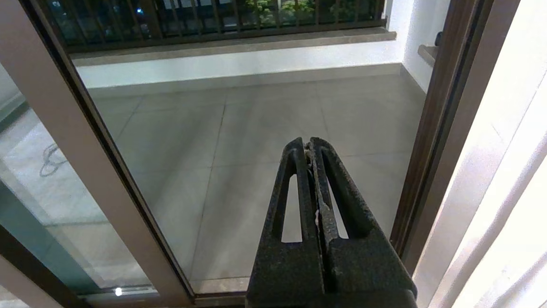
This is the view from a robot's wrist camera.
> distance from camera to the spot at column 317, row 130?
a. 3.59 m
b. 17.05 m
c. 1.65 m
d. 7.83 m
c. 1.65 m
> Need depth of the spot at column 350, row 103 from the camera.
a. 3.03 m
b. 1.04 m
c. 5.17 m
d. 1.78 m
d. 1.78 m
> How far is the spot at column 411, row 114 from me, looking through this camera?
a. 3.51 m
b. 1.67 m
b. 1.67 m
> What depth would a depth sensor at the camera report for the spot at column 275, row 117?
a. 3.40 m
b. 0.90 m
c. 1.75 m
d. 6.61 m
c. 1.75 m
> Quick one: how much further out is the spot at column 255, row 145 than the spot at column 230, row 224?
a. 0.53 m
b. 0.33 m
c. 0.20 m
b. 0.33 m
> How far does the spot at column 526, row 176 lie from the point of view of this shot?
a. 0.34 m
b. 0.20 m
a. 0.34 m
